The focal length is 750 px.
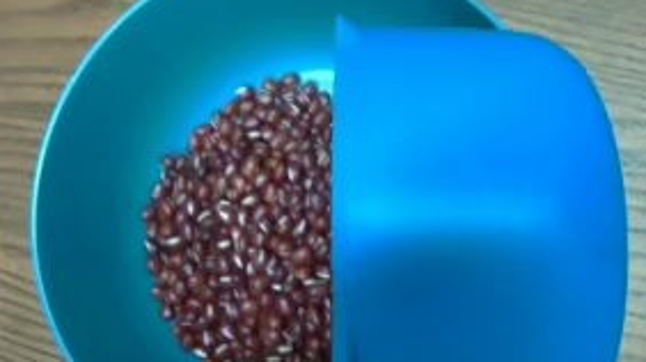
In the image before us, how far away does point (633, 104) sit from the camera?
31.4cm

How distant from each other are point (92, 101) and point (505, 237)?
0.185 meters

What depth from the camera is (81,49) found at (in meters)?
0.359

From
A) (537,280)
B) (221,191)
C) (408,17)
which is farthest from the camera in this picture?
(221,191)

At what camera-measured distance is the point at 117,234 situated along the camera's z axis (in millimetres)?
271

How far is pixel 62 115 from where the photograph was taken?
24.3 cm

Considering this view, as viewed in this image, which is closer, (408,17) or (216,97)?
(408,17)

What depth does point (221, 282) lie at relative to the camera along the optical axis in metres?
0.268

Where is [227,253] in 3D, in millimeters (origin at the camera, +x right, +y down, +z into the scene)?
(-34, 26, 268)

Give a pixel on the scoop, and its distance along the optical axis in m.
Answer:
[479, 241], 0.102 m

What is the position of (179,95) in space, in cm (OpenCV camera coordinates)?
(-5.3, -3.2, 28.2)

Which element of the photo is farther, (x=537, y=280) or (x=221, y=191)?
(x=221, y=191)

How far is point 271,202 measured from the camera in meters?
0.269

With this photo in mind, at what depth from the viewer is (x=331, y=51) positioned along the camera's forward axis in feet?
0.945

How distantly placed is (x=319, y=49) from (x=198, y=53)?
0.046 meters

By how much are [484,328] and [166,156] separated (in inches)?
8.02

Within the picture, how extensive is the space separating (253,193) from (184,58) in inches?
2.15

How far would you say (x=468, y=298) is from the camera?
0.102m
